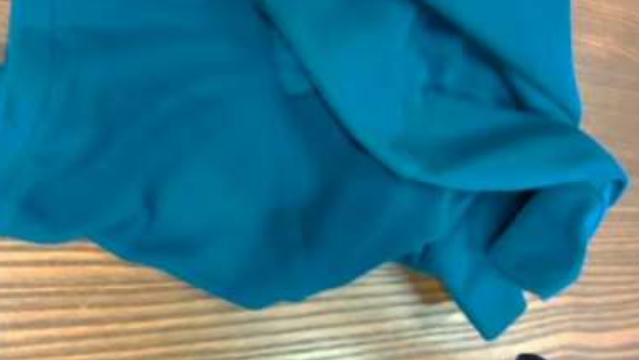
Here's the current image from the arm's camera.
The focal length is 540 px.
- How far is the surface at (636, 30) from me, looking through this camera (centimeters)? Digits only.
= 46.3
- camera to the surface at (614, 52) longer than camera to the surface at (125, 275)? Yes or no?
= Yes
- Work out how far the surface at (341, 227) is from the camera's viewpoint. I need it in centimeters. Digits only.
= 30.7
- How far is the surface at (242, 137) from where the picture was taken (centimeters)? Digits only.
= 28.7
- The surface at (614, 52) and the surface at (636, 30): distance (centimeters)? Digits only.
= 3.1
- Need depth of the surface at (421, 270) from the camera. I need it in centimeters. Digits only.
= 35.7
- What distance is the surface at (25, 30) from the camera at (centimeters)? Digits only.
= 22.9
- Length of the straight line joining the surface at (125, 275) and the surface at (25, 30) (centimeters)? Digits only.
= 12.9
